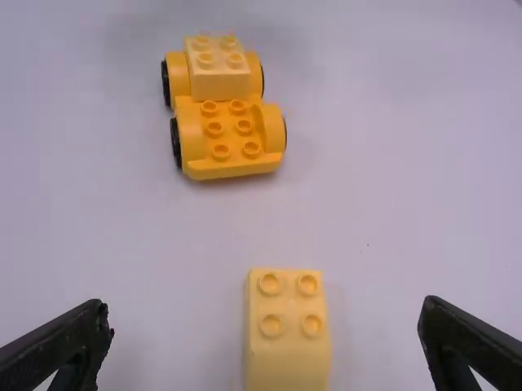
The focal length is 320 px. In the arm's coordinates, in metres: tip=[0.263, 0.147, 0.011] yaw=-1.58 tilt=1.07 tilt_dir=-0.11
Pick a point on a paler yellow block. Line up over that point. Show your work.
Paler yellow block: pixel (287, 345)
Where the gripper would land: (248, 339)
Offset right in the picture ≈ 0.015 m
Offset up in the picture ≈ -0.002 m
Picture right, in the arm's axes = (cos(yaw), sin(yaw)) = (cos(-1.58), sin(-1.58)) = (-0.009, -1.000)
Picture up, in the arm's axes = (-sin(yaw), cos(yaw)) = (1.000, -0.009)
Move = offset right * picture right + offset up * picture up = 0.015 * (-0.009, -1.000) + (-0.002) * (1.000, -0.009) = (-0.002, -0.015) m
New position = tip + move = (0.263, 0.147) + (-0.002, -0.015) = (0.261, 0.132) m
Distance to move = sqrt((-0.002)^2 + (-0.015)^2) = 0.015 m
Lined up before the move (within 0.02 m)? 0.015 < 0.02, so yes
